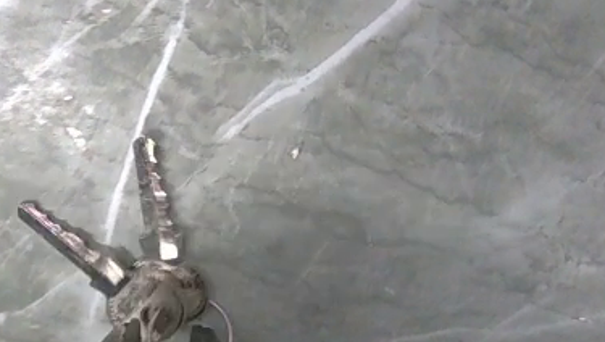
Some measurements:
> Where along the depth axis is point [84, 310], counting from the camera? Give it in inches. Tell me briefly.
From where the picture was taken, point [84, 310] is about 6.2 inches away.
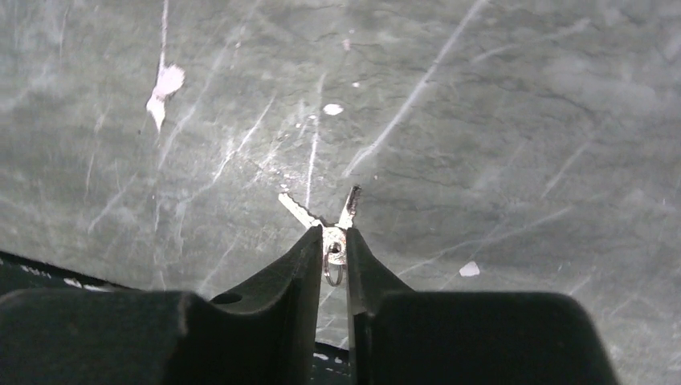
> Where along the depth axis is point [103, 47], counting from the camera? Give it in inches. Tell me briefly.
From where the picture was taken, point [103, 47] is about 6.5 inches away.
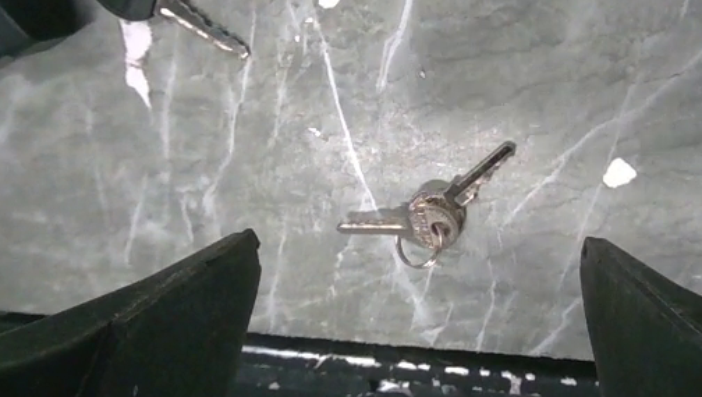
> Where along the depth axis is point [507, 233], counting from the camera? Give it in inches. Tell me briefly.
From where the picture was taken, point [507, 233] is about 8.0 inches away.
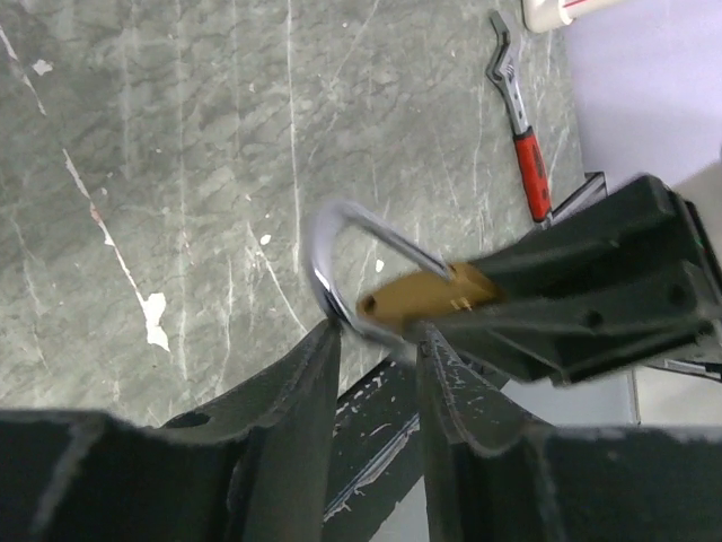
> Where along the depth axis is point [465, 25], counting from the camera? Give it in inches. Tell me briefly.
From where the picture was taken, point [465, 25] is about 18.2 inches away.
